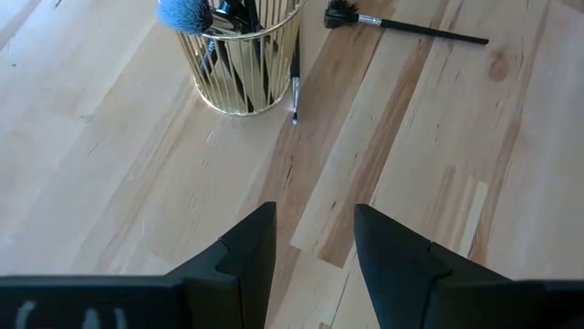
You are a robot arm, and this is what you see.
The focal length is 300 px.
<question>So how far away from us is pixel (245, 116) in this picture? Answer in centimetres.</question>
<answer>23.3 centimetres.</answer>
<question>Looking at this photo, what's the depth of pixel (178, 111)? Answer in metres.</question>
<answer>Around 0.230 metres.</answer>
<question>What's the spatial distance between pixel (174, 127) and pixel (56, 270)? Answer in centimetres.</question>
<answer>About 12.6 centimetres apart.</answer>
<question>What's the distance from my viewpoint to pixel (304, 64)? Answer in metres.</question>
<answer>Somewhere near 0.248 metres.</answer>
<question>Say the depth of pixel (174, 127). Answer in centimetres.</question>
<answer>It's about 22.7 centimetres away.</answer>
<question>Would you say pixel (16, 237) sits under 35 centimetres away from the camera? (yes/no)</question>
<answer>Yes.</answer>
